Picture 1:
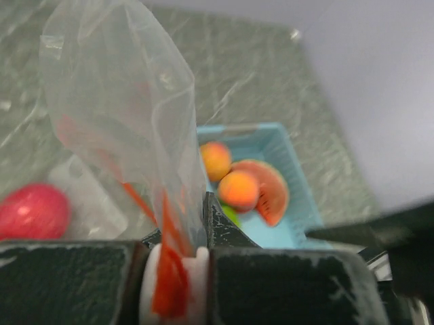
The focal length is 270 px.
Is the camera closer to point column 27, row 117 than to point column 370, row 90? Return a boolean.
true
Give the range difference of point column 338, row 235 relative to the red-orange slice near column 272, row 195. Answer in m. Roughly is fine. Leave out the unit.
-0.31
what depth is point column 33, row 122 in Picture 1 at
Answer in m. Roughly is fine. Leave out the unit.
0.41
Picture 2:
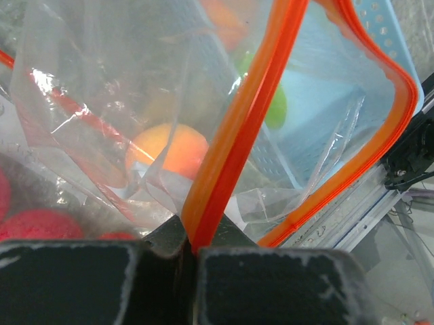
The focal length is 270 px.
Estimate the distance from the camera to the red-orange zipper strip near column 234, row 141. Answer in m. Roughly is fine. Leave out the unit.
0.08
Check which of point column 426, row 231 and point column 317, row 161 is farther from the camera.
point column 426, row 231
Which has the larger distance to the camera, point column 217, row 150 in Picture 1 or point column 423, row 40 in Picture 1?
point column 423, row 40 in Picture 1
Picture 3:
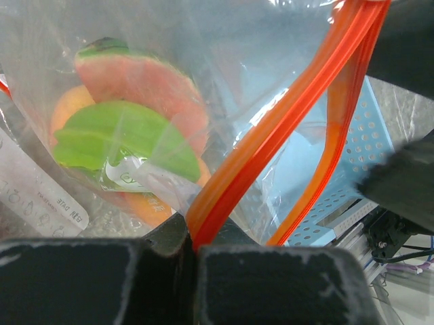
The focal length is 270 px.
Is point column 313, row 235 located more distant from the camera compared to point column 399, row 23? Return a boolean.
true
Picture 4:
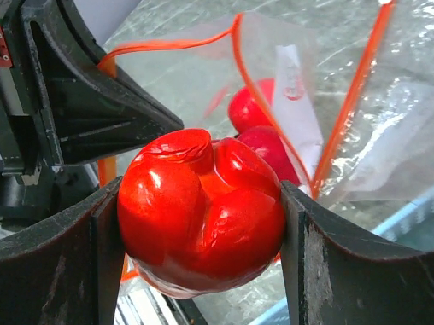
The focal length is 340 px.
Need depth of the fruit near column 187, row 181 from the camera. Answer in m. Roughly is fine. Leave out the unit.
0.12
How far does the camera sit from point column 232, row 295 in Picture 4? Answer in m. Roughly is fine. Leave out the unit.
0.37
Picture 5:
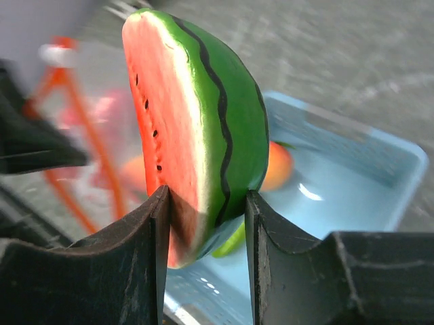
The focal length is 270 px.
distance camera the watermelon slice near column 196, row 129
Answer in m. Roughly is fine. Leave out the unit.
0.11
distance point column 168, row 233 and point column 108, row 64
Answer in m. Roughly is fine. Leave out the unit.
0.63
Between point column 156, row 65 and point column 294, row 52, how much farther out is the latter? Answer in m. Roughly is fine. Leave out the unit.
0.35
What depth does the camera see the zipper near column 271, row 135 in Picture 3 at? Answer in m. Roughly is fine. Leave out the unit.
0.08
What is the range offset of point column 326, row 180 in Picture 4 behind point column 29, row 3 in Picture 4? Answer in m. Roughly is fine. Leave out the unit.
0.22
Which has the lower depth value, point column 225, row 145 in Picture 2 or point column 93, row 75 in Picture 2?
point column 225, row 145 in Picture 2
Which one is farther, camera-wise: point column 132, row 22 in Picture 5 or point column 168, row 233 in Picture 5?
point column 132, row 22 in Picture 5
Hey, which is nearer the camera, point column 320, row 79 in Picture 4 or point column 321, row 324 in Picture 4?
point column 321, row 324 in Picture 4
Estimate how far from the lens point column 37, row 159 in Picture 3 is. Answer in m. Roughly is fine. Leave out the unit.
0.26
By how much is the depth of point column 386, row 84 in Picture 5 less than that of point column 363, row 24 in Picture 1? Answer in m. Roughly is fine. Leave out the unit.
0.33
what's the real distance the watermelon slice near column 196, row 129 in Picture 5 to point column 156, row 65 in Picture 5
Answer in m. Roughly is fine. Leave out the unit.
0.04
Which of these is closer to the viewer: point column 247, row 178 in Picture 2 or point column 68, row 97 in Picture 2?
point column 68, row 97 in Picture 2
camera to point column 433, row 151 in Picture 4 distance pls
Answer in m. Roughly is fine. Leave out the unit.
0.32
